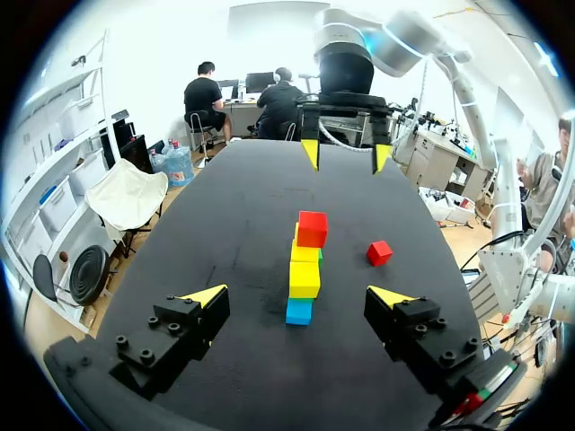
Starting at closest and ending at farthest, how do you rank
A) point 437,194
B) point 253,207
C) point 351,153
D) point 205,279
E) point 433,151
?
1. point 205,279
2. point 253,207
3. point 351,153
4. point 433,151
5. point 437,194

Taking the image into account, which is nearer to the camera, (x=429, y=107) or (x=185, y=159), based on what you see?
(x=185, y=159)

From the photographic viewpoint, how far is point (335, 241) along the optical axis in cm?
34.7

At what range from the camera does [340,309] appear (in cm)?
24.6

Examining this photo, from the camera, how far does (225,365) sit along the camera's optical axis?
172mm

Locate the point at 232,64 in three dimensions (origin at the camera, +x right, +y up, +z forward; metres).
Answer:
(-0.996, 2.422, 2.075)

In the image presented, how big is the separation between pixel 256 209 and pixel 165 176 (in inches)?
42.84

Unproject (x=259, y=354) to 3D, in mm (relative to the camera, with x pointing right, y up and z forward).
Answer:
(-47, -169, 191)

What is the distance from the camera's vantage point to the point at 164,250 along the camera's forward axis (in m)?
0.293

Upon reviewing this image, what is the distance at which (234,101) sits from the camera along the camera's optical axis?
2107mm

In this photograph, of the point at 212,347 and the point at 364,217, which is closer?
the point at 212,347

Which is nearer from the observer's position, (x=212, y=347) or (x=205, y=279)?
(x=212, y=347)

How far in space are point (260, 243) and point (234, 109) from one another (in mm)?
2714

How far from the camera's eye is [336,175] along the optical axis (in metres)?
0.536

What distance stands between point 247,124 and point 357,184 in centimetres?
254.0

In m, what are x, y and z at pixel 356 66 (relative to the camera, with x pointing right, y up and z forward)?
(0.068, 0.175, 0.156)

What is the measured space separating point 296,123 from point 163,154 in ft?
4.808

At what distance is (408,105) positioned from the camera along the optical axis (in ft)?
5.597

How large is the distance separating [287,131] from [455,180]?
77.87 inches

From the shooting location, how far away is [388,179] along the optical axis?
0.555m

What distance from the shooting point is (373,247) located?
0.301 metres

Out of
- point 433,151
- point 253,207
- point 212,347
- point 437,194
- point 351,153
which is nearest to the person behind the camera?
point 212,347

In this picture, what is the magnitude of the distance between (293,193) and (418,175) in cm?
190.3
